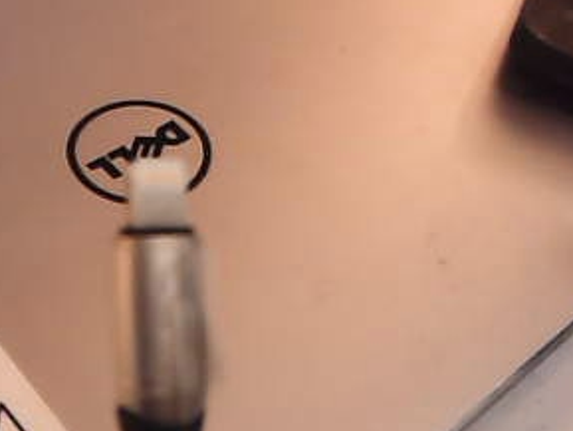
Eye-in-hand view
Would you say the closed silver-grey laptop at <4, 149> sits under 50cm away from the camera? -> Yes.
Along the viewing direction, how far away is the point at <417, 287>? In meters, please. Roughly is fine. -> Approximately 0.24m.
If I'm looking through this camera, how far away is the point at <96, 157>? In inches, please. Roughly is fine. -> Approximately 10in.
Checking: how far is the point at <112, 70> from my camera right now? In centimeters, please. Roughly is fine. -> Approximately 27cm.
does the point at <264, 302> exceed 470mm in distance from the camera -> No.
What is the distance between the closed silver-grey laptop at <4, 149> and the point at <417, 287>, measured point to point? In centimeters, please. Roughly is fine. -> Approximately 12cm.
